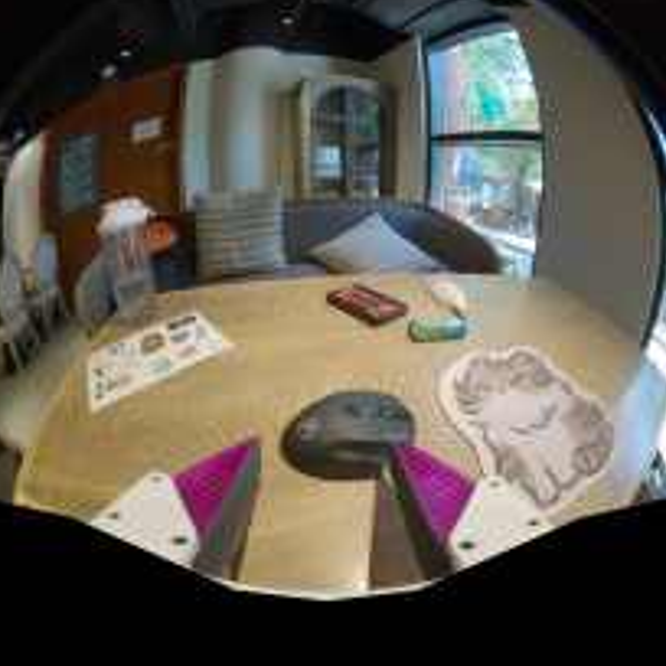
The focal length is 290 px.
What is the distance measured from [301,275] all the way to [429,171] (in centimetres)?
148.5

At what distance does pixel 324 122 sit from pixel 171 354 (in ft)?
7.728

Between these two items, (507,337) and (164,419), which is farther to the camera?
(507,337)

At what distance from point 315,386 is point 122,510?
0.826 ft

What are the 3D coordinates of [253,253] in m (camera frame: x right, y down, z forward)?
(-0.374, -0.379, 1.274)

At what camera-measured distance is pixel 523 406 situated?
26.9 cm

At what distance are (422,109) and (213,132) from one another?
1.770 m

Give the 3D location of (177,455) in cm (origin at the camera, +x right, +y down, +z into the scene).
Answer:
(-14.2, 11.1, 21.6)

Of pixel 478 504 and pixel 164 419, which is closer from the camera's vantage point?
pixel 478 504

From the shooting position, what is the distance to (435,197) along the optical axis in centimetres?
200.8

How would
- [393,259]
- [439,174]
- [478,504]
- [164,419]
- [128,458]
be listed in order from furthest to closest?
[439,174]
[393,259]
[164,419]
[128,458]
[478,504]

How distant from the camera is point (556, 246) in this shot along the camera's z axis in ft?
3.162

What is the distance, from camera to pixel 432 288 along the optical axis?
0.544 metres

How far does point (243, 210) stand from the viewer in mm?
1215

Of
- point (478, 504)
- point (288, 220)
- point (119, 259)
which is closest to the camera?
point (478, 504)

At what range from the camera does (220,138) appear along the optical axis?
1931 millimetres

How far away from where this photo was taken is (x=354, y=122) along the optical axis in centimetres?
188.6

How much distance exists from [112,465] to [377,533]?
9.72 inches

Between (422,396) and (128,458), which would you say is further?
(422,396)

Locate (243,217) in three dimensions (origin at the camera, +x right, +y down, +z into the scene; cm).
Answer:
(-41.8, -54.8, 122.1)

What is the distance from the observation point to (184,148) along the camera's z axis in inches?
73.76

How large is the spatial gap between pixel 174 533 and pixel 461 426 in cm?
26.4

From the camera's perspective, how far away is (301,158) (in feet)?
6.631
